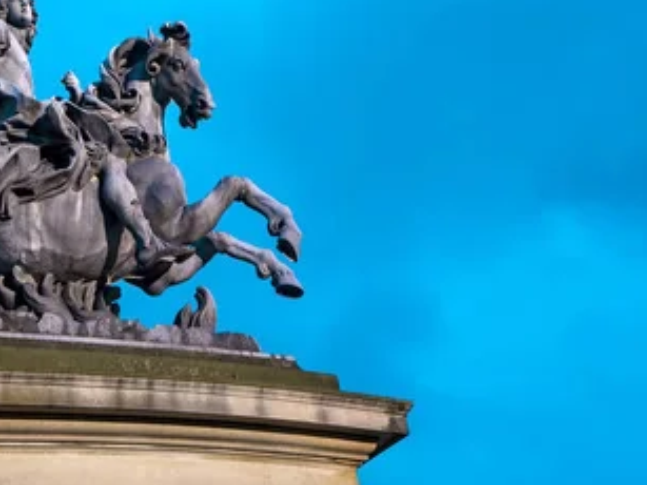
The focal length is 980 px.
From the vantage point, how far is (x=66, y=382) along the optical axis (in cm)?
553

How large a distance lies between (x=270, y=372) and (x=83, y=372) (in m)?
1.25

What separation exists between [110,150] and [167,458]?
2473mm

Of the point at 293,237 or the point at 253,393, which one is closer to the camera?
the point at 253,393

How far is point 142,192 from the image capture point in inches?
281

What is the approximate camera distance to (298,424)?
6.08 metres

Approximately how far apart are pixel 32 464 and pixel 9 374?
537mm

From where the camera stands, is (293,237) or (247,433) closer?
(247,433)

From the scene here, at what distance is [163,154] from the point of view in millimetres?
7583

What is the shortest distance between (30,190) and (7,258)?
19.5 inches

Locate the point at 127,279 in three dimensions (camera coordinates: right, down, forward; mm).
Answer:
(-1465, 274, 7251)

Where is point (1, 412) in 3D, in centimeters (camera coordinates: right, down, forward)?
(-179, 94, 541)

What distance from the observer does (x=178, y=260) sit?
7033 mm

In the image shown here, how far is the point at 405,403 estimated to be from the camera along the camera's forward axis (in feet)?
21.6

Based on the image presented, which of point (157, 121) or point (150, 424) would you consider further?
point (157, 121)

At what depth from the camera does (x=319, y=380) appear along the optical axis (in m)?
6.48

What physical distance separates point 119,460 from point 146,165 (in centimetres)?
243

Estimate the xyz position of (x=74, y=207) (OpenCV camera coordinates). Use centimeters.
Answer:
(-177, -25, 685)

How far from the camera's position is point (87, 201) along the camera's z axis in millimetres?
6915

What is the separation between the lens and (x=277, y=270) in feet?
23.6

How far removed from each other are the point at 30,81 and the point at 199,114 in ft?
5.17
